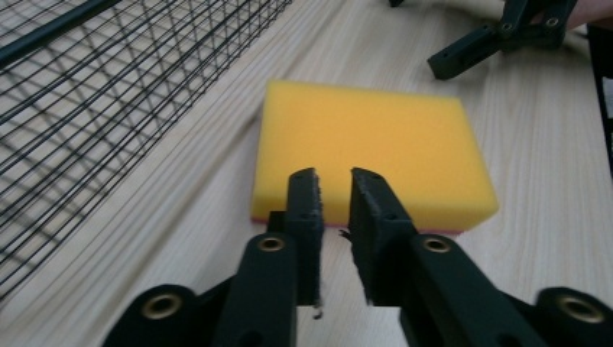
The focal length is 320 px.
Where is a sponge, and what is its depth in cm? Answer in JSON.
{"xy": [369, 145], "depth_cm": 15.1}
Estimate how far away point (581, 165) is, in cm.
20.5
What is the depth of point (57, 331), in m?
0.120
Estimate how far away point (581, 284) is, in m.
0.160
